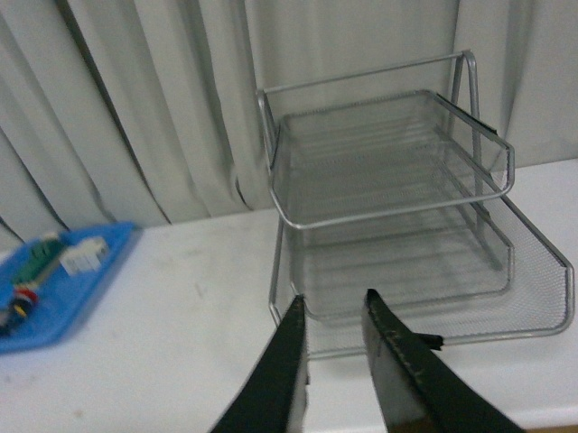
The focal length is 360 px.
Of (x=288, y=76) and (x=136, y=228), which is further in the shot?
(x=136, y=228)

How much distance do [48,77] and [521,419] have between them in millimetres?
765

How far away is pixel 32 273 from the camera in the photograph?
625 mm

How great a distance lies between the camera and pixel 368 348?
91 mm

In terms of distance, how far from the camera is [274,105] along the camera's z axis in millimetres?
630

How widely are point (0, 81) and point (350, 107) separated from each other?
575 mm

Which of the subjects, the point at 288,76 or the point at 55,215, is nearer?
the point at 288,76

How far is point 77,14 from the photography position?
51.8 cm

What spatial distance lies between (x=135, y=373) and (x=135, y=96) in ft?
1.42

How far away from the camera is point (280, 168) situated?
1.564ft

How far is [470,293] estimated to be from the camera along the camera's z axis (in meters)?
0.42

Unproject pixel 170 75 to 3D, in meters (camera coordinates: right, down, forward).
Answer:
(-0.192, -0.235, 0.575)

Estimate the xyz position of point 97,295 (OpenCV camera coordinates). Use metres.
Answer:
(-0.327, 0.127, 0.610)

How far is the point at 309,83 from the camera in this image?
589 millimetres

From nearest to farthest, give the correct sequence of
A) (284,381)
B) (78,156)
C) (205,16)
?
1. (284,381)
2. (205,16)
3. (78,156)

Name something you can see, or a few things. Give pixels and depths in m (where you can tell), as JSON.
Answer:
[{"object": "button", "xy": [18, 299], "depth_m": 0.572}, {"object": "rack", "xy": [397, 207]}]

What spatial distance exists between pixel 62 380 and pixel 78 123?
41.1cm

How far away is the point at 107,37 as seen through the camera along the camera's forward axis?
21.42 inches
